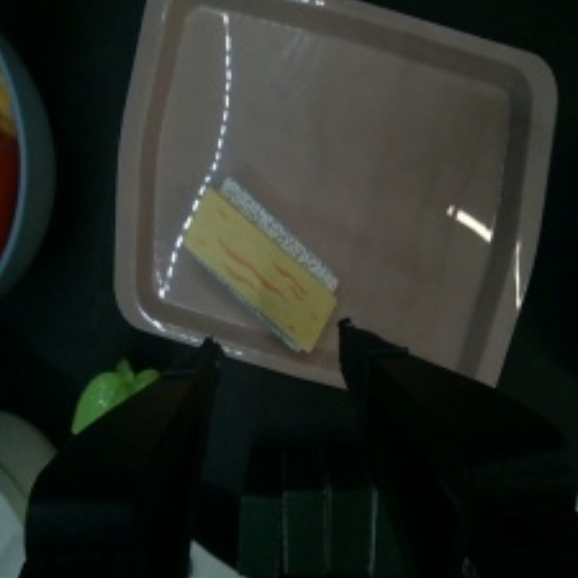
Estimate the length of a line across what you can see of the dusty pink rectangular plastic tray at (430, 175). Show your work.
Physical size ~ 24.1 cm
Edges: (120, 138), (534, 241)
Apparent size = sqrt((534 - 120)**2 + (241 - 138)**2) = 427 px
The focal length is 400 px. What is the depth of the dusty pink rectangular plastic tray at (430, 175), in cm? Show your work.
Depth = focal length * physical size / apparent size = 400 * 24.1 / 427 = 22.6 cm
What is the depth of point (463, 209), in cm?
23.4
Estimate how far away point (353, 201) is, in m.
0.237
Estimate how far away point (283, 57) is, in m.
0.233
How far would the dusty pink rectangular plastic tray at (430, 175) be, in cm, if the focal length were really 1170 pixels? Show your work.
Depth = focal length * physical size / apparent size = 1170 * 24.1 / 427 = 66.0 cm
